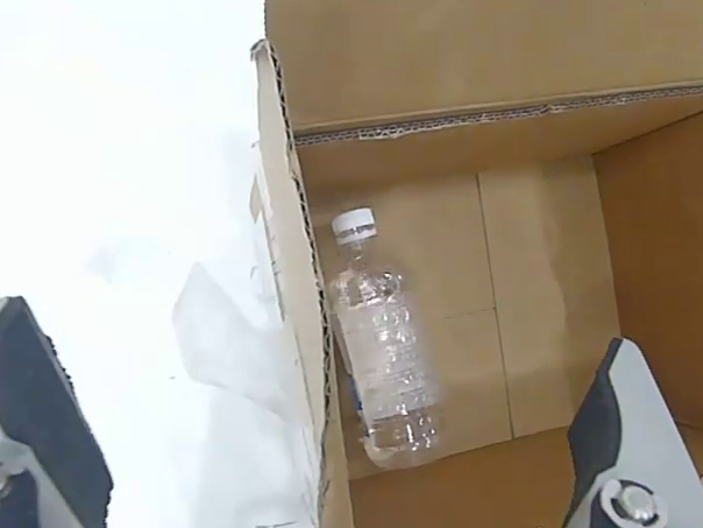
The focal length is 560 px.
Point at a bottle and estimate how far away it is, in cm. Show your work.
Pixel: (377, 323)
Endpoints: (351, 210), (412, 464)
Size in pixels = √((412 - 351)² + (464 - 210)²) = 261 px
Real size ≈ 18.8 cm
Depth = focal length · real size / size in pixels = 560 · 18.8 / 261 = 40.3 cm
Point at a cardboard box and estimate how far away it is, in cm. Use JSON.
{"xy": [527, 44], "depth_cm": 25.2}
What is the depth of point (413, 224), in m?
0.440
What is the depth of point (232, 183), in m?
0.419
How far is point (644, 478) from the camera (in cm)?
9.0
